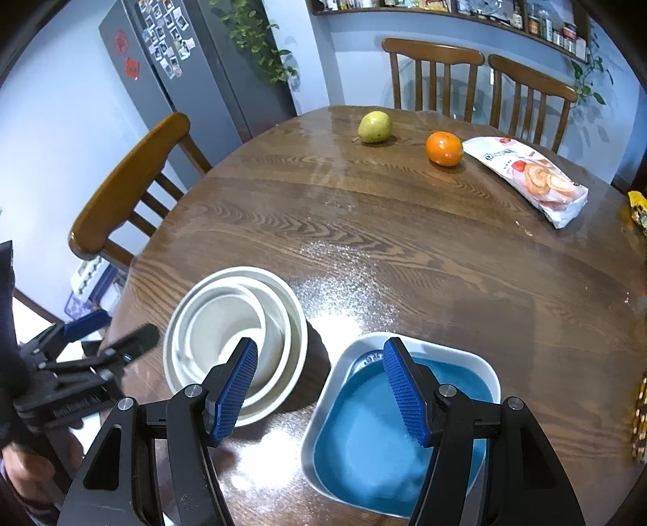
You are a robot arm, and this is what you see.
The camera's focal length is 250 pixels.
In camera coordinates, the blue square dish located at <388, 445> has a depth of 161 mm.
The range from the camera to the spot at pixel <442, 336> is 213 mm.
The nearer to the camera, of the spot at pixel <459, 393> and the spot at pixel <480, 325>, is the spot at pixel <459, 393>.
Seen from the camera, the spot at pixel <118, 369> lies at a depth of 105 mm.
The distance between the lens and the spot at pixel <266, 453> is 185 mm.
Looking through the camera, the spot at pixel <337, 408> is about 175 mm away.
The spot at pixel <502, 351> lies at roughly 188 mm from the camera.
